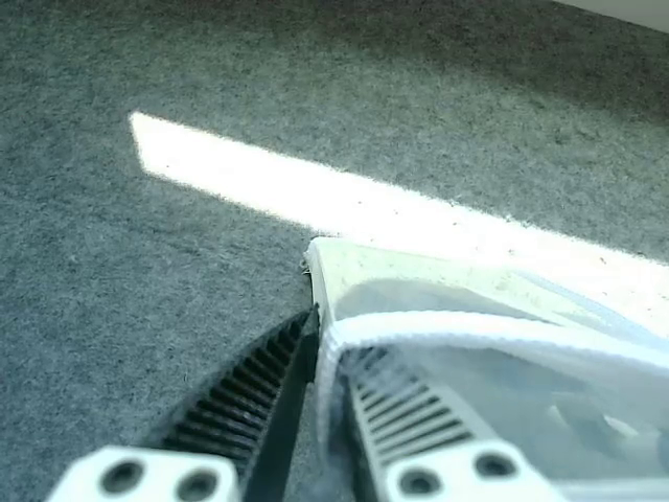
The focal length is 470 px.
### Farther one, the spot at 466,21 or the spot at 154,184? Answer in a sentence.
The spot at 466,21 is the farther one.

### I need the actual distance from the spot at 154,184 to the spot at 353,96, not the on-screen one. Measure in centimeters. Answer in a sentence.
It comes to 15.4 cm.

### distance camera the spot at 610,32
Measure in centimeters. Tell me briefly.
Around 39.7 cm.

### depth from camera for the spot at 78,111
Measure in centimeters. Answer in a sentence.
Its depth is about 31.9 cm.

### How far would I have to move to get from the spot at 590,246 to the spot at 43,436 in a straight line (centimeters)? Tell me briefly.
Around 35.0 cm, point to point.

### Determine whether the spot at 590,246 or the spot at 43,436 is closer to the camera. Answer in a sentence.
It looks like the spot at 43,436 is nearer.

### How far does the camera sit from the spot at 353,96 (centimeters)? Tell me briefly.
About 34.6 cm.

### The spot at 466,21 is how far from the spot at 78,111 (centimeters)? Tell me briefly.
Close to 30.1 cm.

